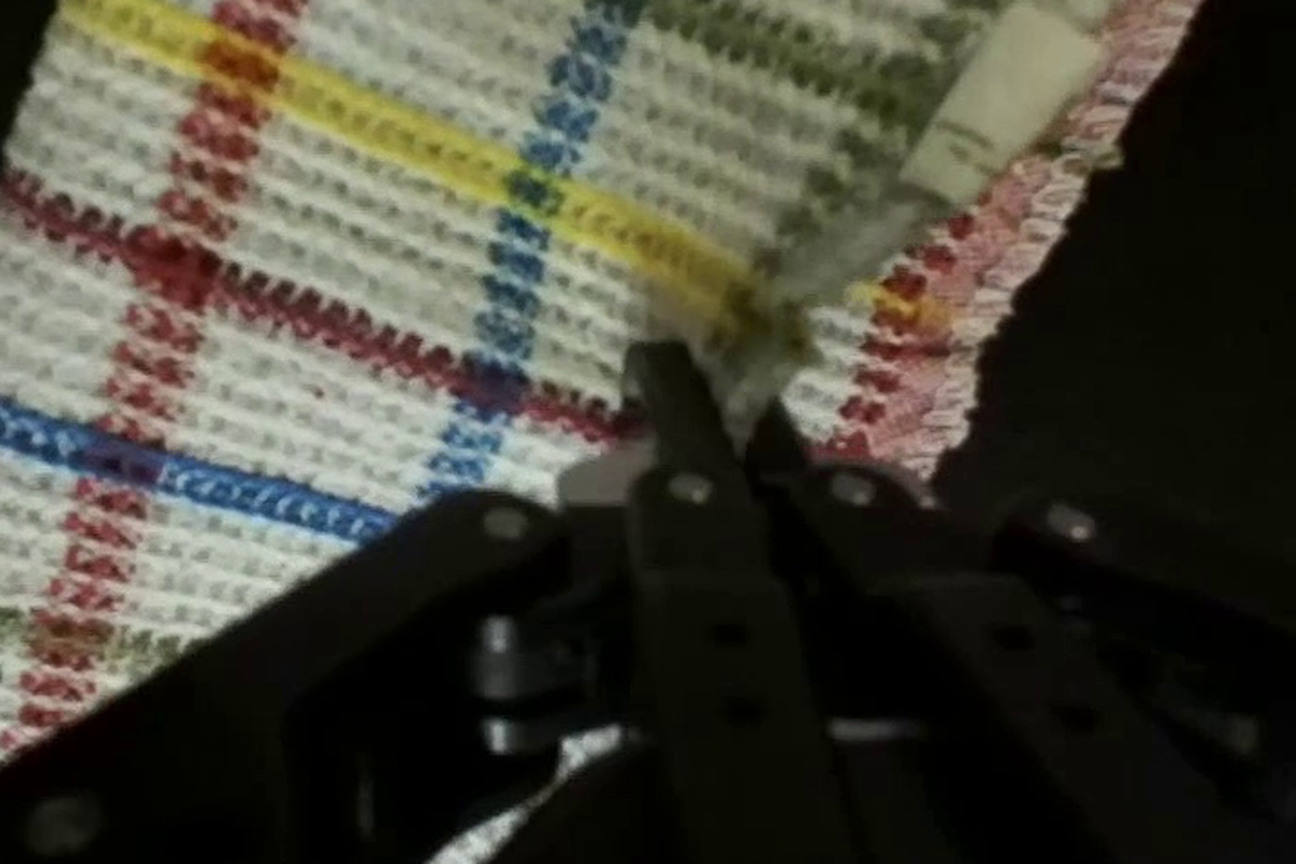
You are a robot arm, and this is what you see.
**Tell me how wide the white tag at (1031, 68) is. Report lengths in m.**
0.013 m

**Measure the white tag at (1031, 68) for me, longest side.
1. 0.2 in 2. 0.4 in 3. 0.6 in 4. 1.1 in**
4

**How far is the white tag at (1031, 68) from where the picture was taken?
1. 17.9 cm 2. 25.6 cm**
1

